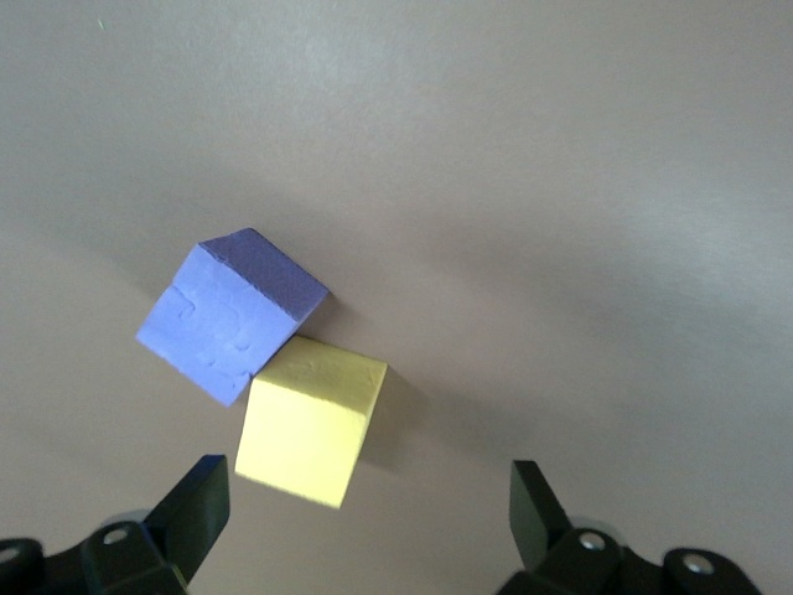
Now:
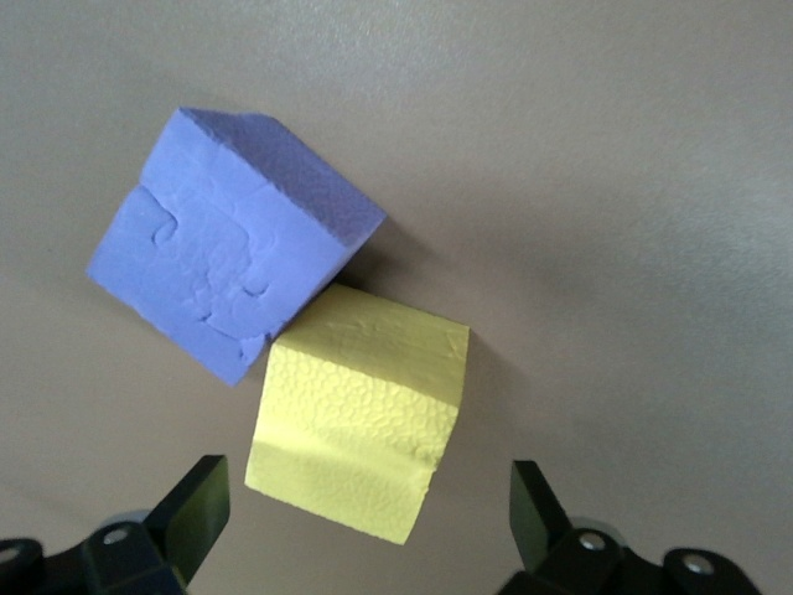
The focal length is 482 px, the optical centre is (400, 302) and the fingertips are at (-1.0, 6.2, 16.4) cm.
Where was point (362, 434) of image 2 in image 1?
[309, 436]
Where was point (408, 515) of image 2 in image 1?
[340, 488]
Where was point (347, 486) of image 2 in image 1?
[300, 470]
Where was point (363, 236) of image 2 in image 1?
[309, 310]
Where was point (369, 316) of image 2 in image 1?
[317, 358]
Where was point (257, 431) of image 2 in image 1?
[243, 436]
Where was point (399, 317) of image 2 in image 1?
[337, 359]
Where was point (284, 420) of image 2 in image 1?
[260, 429]
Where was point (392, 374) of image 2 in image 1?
[327, 397]
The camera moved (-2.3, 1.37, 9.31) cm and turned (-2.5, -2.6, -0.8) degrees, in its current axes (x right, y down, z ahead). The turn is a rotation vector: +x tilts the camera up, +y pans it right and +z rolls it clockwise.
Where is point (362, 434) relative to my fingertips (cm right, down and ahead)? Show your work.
Same point in image 1: (309, 436)
Lens distortion: small
Without the rotation = (309, 436) rotated by (2.5, 2.6, 0.8) degrees = (331, 412)
Shift in x = 331 − 362 = -31 px
Pixels from centre = 331 − 400 = -69 px
Depth = (focal length × move right − pixels from centre × move ahead) ÷ shift = (482 × (-2.3) − (-69) × 9.31) ÷ (-31) = (-1108.6 − (-642.39)) ÷ (-31) = -466.21 ÷ (-31) = 15.0 cm
Right of the camera = (x − centre x) × depth ÷ focal length = (362 − 400) × 15.0 ÷ 482 = -1.2 cm
Down from the camera = (y − centre y) × depth ÷ focal length = (434 − 302) × 15.0 ÷ 482 = 4.1 cm
Offset = (right, down, depth) − fingertips = (-1.2, 4.1, 15.0) − (-1.0, 6.2, 16.4) = (-0.2, -2.1, -1.4) cm
Is that point where the fingertips would close? no
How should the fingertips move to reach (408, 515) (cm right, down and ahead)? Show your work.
Same point in image 1: (340, 488)
Lens distortion: small
Without the rotation = (340, 488) rotated by (2.5, 2.6, 0.8) degrees = (360, 463)
Shift in y = 463 − 515 = -52 px
Pixels from centre = 463 − 302 = 161 px
Depth = (focal length × move down − pixels from centre × move ahead) ÷ shift = (482 × 1.37 − 161 × 9.31) ÷ (-52) = (660.34 − 1498.91) ÷ (-52) = -838.57 ÷ (-52) = 16.1 cm
Right of the camera = (x − centre x) × depth ÷ focal length = (408 − 400) × 16.1 ÷ 482 = 0.3 cm
Down from the camera = (y − centre y) × depth ÷ focal length = (515 − 302) × 16.1 ÷ 482 = 7.1 cm
Offset = (right, down, depth) − fingertips = (0.3, 7.1, 16.1) − (-1.0, 6.2, 16.4) = (1.3, 0.9, -0.3) cm
Is that point where the fingertips would close? yes
